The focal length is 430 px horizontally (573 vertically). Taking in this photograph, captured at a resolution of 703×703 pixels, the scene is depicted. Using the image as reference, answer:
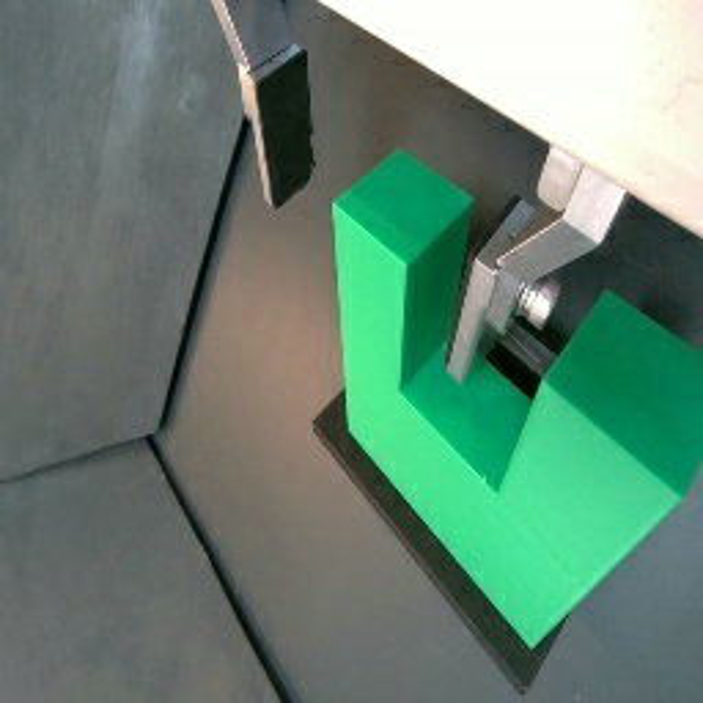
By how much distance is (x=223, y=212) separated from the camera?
305 millimetres

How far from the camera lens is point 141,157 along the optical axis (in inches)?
11.23

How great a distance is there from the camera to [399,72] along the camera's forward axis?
8.65 inches

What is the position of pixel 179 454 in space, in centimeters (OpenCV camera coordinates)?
(-13.2, 6.3, 34.5)

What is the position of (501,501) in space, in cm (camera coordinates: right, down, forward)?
(4.8, 3.4, 13.0)

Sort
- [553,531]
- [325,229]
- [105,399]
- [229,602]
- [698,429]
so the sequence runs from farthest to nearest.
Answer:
1. [105,399]
2. [229,602]
3. [325,229]
4. [553,531]
5. [698,429]

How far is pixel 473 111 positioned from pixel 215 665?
0.294 metres

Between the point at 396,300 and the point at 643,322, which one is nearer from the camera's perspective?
the point at 643,322

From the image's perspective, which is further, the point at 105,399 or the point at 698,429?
the point at 105,399

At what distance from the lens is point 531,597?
0.141m

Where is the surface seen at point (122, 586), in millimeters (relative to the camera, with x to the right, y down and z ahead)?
(-163, 130, 312)

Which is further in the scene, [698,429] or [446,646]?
[446,646]

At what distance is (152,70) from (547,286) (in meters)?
0.262

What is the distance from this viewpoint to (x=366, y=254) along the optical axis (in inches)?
4.96

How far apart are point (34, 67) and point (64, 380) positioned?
0.548 ft

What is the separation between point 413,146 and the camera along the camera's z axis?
21.6 centimetres

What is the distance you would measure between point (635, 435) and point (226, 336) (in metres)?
0.262

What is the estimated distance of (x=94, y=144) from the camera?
0.925ft

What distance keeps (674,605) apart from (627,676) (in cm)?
2.9

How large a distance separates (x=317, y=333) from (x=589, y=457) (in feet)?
0.584

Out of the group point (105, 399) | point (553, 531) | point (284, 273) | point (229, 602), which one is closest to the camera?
point (553, 531)

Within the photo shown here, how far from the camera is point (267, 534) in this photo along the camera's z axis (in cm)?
28.5

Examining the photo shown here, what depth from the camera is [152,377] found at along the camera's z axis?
0.335 m
